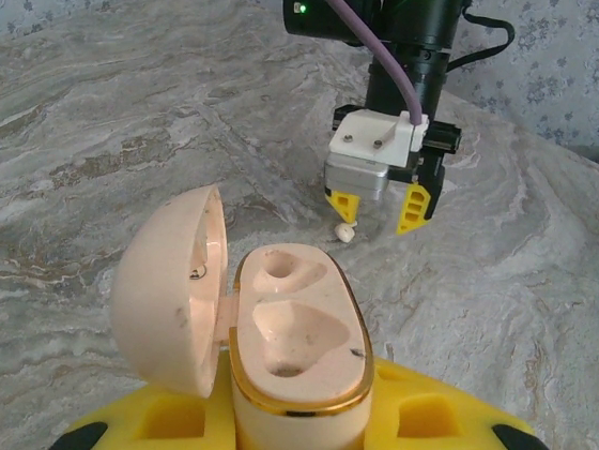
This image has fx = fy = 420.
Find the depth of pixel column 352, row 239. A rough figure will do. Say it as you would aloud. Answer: three hundred ninety millimetres
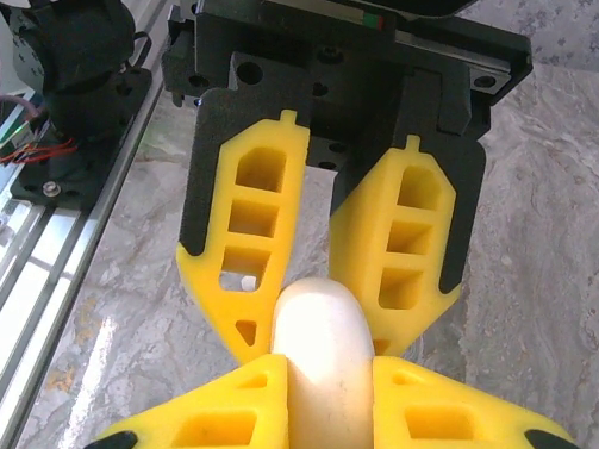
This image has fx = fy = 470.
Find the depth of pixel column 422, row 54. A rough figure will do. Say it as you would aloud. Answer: one hundred twenty-two millimetres
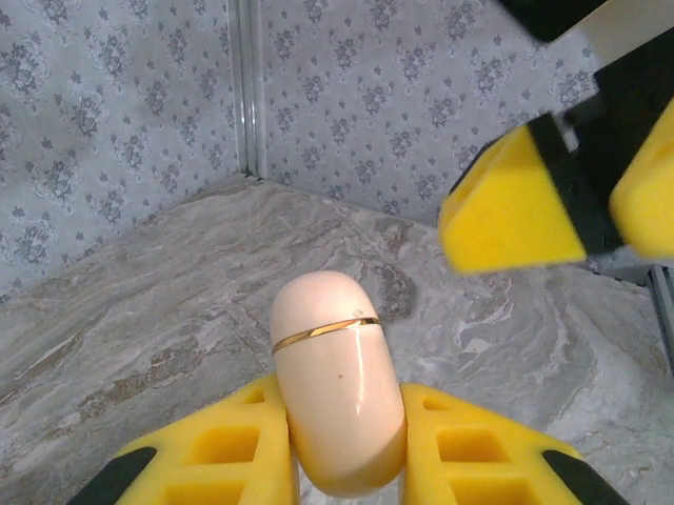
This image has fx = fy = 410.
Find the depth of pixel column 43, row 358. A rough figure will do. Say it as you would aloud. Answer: four hundred six millimetres
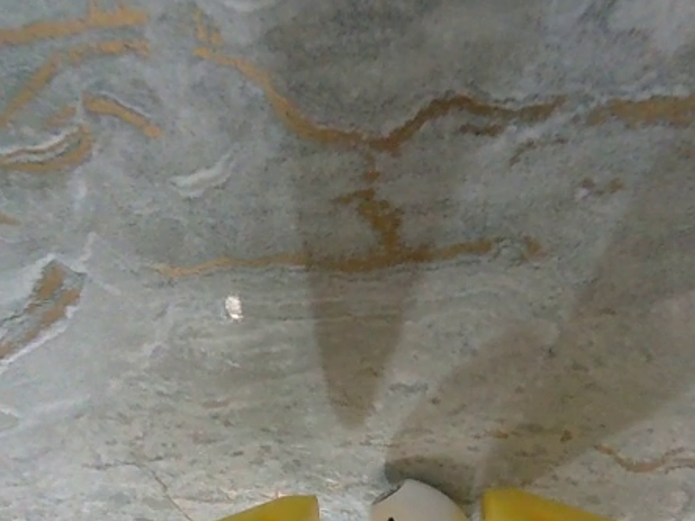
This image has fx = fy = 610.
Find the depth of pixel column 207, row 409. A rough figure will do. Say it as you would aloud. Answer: ninety-three millimetres
